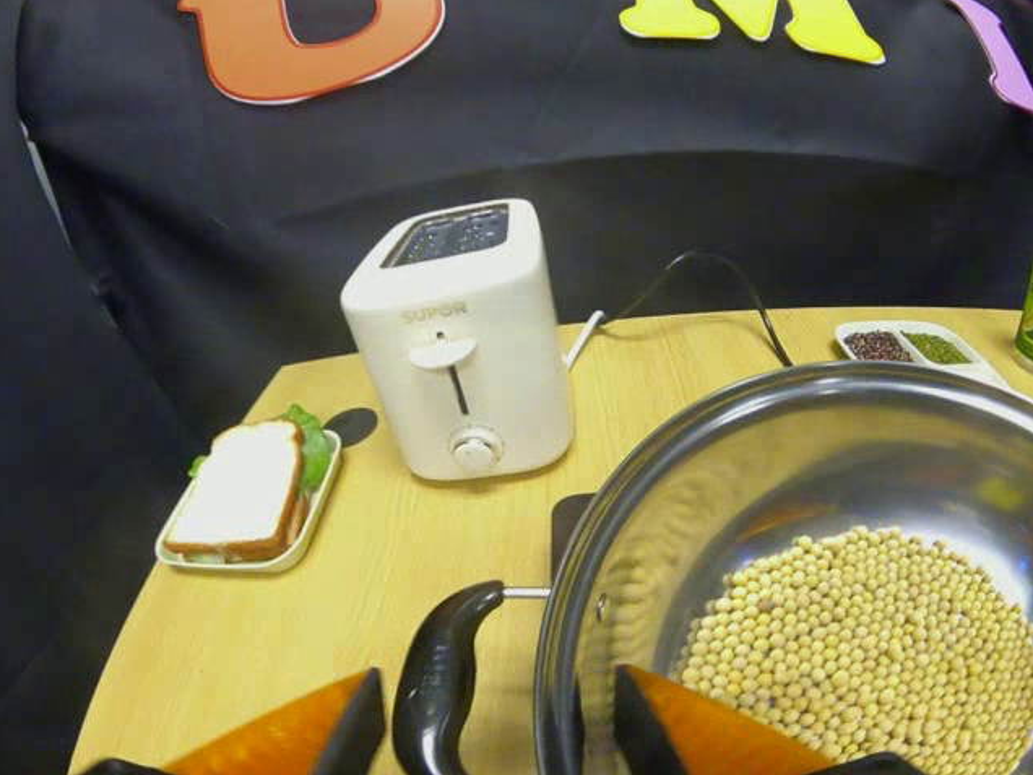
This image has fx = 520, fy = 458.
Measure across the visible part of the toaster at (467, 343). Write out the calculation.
Actual span ≈ 11.0 cm
Edge pixels: (366, 363), (555, 326)
Span in pixels = √((555 − 366)² + (363 − 326)²) = 193 px
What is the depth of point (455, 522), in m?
0.329
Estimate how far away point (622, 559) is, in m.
0.157
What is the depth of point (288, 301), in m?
0.538
